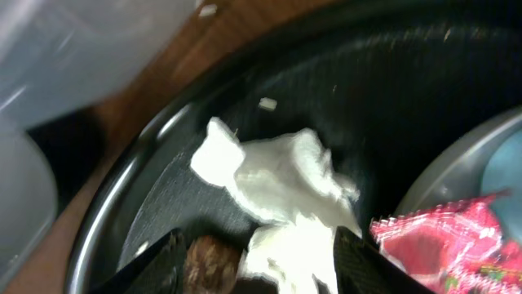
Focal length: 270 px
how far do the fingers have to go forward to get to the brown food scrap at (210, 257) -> about 1.8cm
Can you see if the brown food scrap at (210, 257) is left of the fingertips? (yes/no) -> yes
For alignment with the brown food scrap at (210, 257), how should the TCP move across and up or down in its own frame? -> 2.3cm to the left; 2.9cm down
